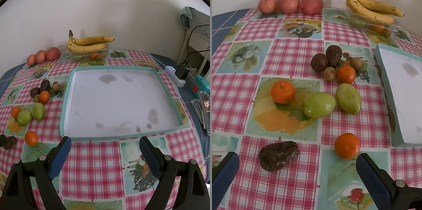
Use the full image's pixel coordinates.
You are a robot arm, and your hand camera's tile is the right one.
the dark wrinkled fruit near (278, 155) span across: 34 mm
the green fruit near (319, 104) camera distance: 194 mm
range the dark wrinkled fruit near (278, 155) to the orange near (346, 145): 89 mm
